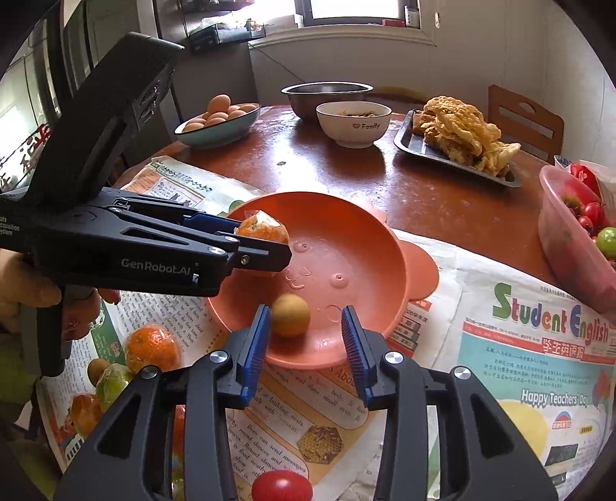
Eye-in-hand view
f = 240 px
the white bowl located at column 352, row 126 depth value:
11.0 inches
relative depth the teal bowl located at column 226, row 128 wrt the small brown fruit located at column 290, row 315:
9.0 inches
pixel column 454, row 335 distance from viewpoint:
5.1 inches
